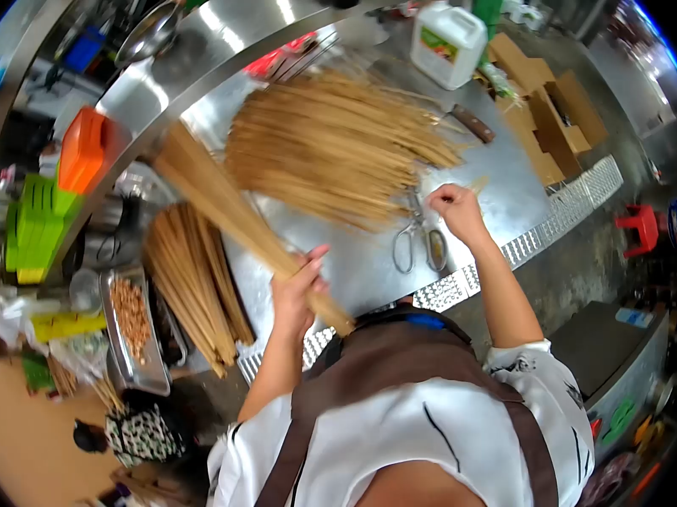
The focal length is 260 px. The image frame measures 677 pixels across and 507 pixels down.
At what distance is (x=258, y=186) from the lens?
59.0 cm

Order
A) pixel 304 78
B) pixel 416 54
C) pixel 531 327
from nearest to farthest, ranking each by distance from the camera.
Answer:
1. pixel 531 327
2. pixel 416 54
3. pixel 304 78

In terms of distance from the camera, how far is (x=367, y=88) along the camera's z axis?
0.528m

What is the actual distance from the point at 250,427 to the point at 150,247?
610 millimetres

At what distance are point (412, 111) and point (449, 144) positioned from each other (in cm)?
11.2

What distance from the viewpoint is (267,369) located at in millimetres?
343

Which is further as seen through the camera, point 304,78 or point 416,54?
point 304,78

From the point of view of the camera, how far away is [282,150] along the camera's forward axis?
543mm

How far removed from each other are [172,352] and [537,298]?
1.869 meters

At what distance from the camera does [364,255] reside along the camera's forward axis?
55.3cm

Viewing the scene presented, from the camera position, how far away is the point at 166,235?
57.1 cm

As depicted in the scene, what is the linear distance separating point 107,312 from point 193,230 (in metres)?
0.487

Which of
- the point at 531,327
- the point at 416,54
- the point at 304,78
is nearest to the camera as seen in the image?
the point at 531,327

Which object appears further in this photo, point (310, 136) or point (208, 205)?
point (310, 136)

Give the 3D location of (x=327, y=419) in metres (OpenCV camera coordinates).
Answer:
(-0.008, 0.159, 0.214)

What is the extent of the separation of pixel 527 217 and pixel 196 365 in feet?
3.147

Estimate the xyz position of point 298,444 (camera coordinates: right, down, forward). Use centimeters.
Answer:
(-3.5, 17.8, 19.3)

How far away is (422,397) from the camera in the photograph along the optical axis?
0.213 m

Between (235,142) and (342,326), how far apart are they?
504 millimetres

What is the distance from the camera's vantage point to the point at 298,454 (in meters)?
0.183

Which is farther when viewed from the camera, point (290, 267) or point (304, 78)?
point (304, 78)

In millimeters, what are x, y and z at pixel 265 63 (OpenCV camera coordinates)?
(-188, -517, 549)

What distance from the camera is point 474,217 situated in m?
0.353
